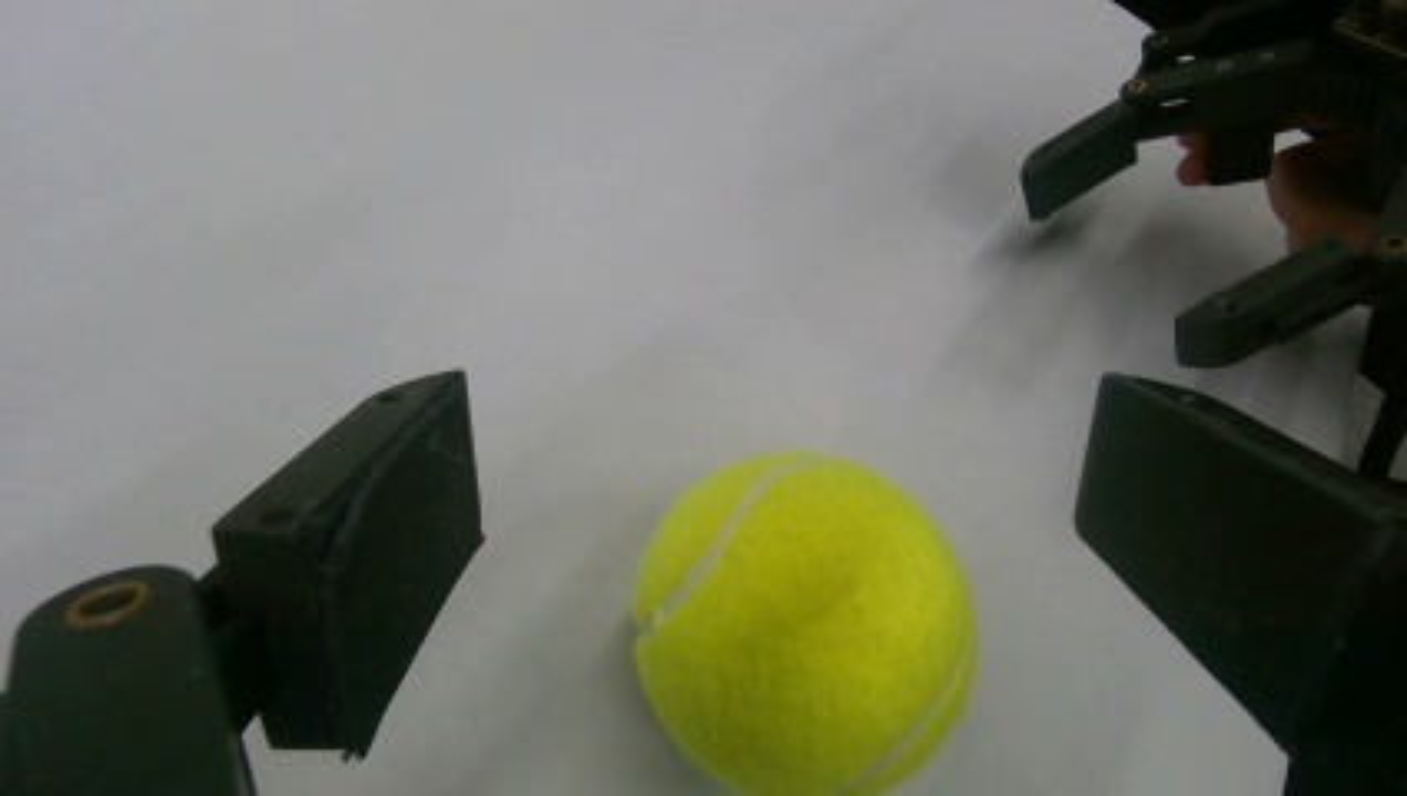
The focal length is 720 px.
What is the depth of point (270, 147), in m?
0.199
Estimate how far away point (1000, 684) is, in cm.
18.4
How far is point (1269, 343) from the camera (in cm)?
18.4
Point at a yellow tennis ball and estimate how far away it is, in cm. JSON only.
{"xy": [808, 621], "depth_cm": 11.3}
